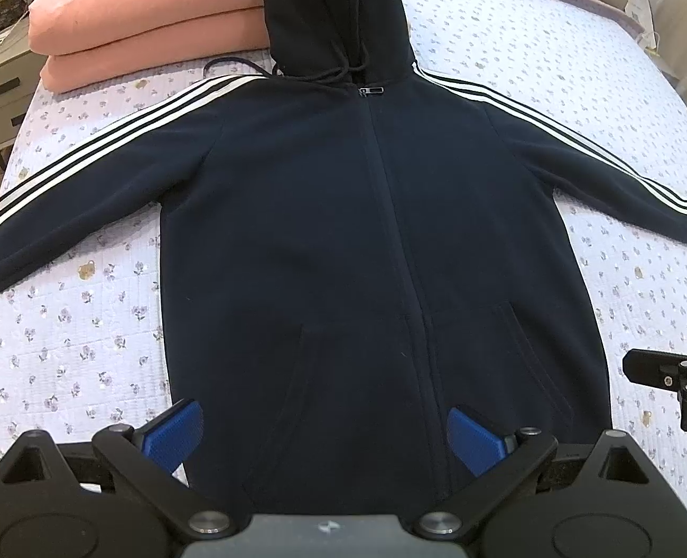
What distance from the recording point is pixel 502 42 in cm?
71.4

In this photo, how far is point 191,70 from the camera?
53.7cm

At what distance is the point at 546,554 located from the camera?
0.150 ft

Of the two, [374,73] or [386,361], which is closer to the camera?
[386,361]

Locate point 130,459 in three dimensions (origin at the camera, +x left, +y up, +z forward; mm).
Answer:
(48, -40, 74)

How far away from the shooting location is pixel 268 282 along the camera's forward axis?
404 mm

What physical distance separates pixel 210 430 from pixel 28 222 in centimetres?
36.3

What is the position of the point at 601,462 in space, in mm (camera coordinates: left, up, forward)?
(-61, -41, 72)

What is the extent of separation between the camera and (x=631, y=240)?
531mm

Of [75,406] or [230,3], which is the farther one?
[230,3]

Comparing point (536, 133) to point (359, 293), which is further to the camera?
point (536, 133)

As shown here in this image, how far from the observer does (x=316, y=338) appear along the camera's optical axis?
1.271 ft

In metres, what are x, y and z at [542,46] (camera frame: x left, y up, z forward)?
(-0.481, 0.576, 0.757)

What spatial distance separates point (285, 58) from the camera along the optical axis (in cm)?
50.8

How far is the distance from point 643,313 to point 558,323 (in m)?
0.202

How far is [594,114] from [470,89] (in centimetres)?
33.2

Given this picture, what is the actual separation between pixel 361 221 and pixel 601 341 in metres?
0.339

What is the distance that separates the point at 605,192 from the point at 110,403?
2.422ft

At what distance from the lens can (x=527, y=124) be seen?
0.571 meters

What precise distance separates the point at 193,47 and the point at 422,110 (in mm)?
367

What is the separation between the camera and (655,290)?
0.496 metres
